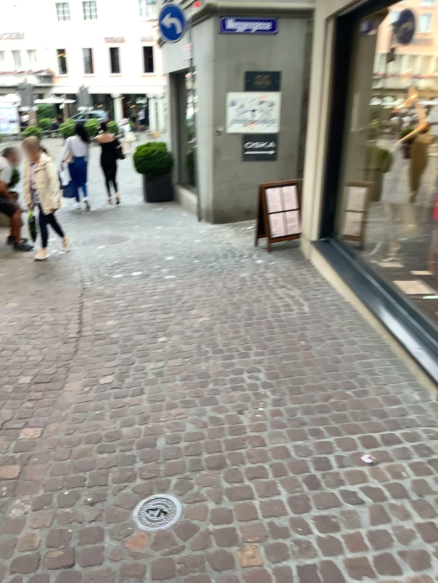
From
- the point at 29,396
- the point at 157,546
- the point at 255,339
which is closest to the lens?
the point at 157,546

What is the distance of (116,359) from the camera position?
3383 mm

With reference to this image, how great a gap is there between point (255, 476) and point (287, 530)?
33cm

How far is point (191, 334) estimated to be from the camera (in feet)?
12.3

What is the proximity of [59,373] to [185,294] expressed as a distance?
1719 mm

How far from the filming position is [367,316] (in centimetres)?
385

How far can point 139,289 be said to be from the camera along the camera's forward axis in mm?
4859

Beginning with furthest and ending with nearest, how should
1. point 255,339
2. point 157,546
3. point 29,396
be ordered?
1. point 255,339
2. point 29,396
3. point 157,546

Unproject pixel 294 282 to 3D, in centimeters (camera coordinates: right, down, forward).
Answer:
(77, -3, 489)

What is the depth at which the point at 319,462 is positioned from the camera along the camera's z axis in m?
2.26

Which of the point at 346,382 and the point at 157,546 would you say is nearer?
the point at 157,546

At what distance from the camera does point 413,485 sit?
210 centimetres

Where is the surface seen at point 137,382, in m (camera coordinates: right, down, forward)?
(-0.51, 0.62, 3.07)

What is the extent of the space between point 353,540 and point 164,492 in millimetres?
803

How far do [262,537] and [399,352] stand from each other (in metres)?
1.82

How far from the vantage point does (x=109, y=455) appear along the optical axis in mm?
2367

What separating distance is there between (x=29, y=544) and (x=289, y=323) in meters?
2.49

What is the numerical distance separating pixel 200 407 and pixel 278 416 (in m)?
0.44

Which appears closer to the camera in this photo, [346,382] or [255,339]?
[346,382]

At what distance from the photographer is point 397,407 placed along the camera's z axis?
2.68m

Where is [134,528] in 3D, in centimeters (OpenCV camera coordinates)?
(-33, 97, 193)

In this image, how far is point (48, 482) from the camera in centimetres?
219
